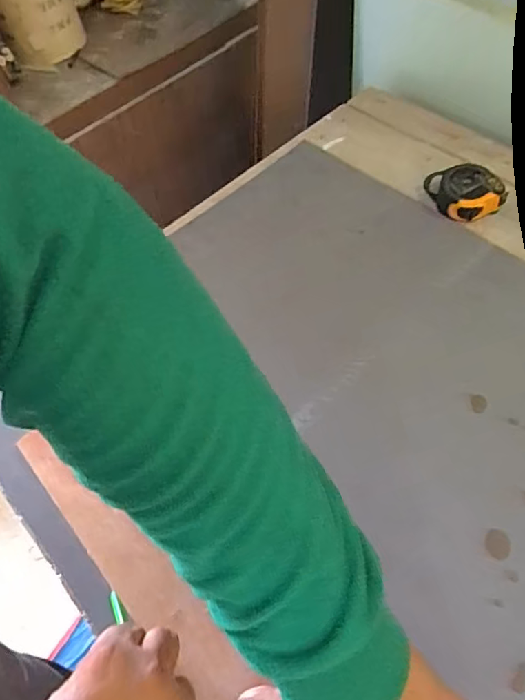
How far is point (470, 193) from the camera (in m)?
0.572
